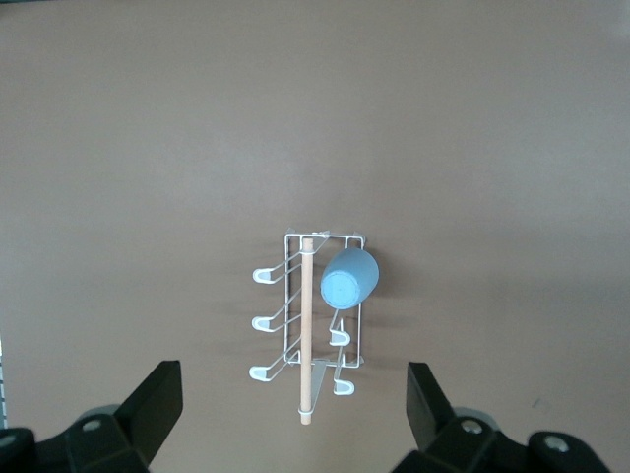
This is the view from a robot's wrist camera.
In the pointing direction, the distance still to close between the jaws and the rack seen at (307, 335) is 32 cm.
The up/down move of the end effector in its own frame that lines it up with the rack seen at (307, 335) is 9 cm down.
